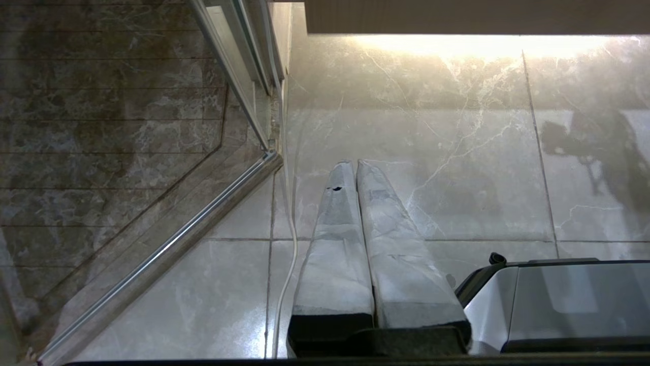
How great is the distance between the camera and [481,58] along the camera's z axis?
2.511 ft

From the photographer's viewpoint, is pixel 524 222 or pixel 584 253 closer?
pixel 584 253

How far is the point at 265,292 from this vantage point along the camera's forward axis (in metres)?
0.629

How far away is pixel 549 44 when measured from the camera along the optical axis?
0.747 m

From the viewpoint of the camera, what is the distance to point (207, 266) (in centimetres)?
64.0

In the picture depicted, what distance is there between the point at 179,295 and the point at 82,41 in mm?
624

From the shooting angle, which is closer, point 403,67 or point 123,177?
point 123,177

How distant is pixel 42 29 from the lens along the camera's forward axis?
2.537 feet

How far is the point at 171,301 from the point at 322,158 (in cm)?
40.1

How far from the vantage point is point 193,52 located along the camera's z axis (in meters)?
0.751

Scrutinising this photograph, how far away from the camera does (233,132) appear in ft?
2.285

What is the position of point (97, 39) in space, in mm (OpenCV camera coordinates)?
(-522, -341, 763)

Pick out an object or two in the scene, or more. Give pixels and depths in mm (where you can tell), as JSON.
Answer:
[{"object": "glass shower door", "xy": [152, 264]}, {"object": "thin white cord", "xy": [291, 268]}, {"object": "pale marble floor", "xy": [457, 153], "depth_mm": 704}]

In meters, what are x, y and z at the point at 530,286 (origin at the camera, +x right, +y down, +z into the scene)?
(0.255, 0.121, 0.409)

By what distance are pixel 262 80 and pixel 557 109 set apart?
64.3 centimetres

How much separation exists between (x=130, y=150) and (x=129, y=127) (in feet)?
0.173

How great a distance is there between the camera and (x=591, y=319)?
399 millimetres

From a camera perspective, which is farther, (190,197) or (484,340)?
(190,197)
